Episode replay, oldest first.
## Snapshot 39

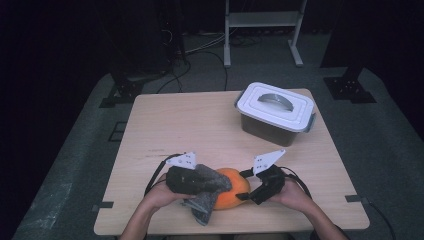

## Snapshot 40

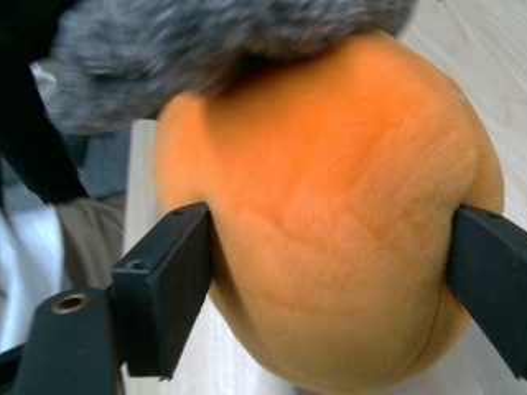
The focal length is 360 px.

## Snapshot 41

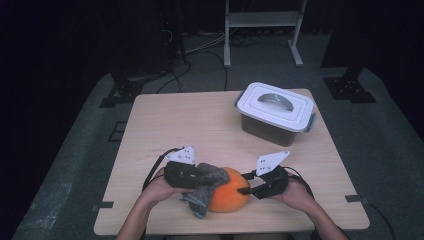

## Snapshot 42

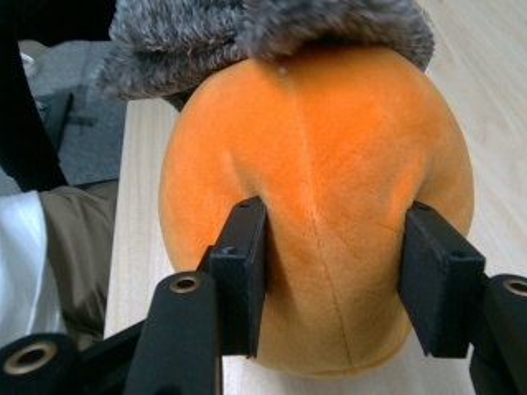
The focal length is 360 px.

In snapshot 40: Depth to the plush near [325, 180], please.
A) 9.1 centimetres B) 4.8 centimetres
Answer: A
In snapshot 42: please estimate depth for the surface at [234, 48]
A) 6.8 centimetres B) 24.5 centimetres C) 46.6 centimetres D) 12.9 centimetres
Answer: D
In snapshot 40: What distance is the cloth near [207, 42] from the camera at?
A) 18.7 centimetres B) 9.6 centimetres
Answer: B
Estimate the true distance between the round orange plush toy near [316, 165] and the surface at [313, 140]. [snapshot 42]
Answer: 0.6 centimetres.
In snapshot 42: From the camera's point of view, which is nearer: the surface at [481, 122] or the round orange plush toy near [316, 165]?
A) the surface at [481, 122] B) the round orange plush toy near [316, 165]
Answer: B
